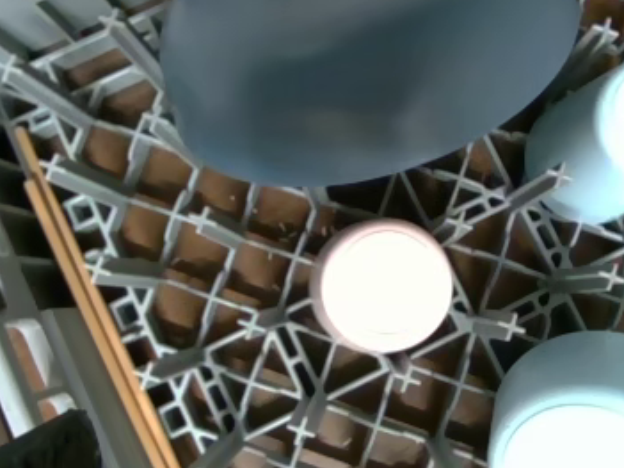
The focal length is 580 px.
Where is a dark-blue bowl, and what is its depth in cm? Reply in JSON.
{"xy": [361, 54], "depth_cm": 21.1}
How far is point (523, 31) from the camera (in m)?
0.218
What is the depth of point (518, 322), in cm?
34.1
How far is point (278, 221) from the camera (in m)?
0.352
